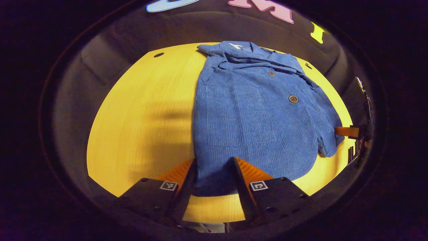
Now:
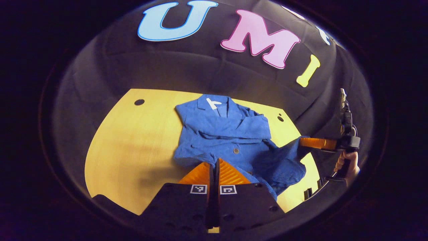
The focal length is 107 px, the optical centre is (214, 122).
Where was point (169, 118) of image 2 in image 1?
[190, 58]
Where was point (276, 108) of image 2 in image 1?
[302, 59]
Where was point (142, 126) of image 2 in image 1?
[162, 68]
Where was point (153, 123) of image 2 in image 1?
[174, 64]
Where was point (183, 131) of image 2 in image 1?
[207, 58]
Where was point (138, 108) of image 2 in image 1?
[157, 60]
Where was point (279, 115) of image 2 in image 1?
[306, 64]
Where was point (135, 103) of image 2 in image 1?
[154, 56]
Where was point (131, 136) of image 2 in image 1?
[148, 78]
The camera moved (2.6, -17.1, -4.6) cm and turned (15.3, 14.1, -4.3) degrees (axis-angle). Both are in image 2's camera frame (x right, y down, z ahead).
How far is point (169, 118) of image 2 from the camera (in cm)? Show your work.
In image 1: (190, 58)
Lens distortion: too large to triangulate
Estimated depth ≈ 41.2 cm
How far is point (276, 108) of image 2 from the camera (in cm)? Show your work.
In image 1: (302, 59)
Lens distortion: too large to triangulate
Estimated depth ≈ 67.8 cm
